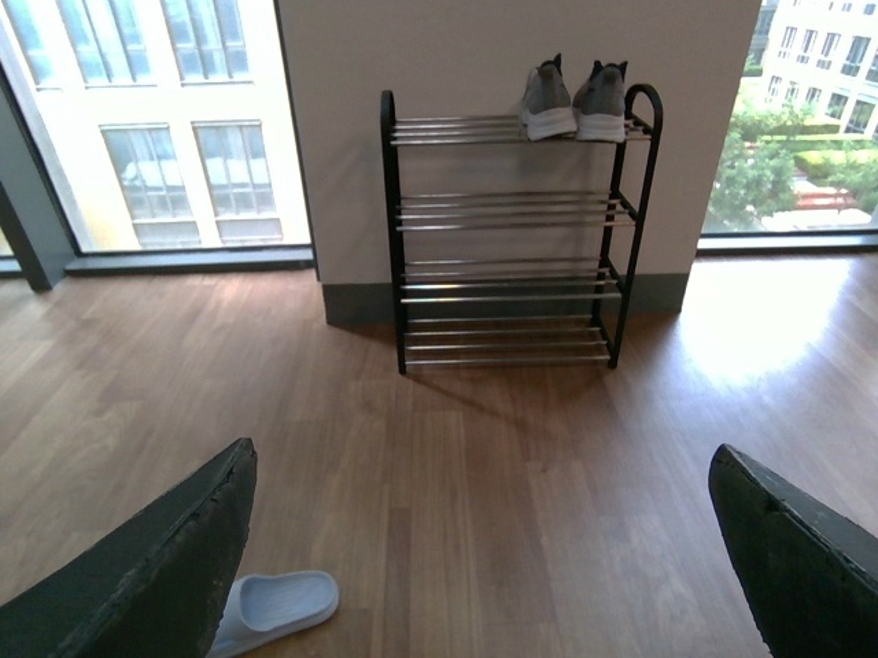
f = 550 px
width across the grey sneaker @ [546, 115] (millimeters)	82
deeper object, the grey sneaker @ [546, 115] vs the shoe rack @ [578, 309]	shoe rack
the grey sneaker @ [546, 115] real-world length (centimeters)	12
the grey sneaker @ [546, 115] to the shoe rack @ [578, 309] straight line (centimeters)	55
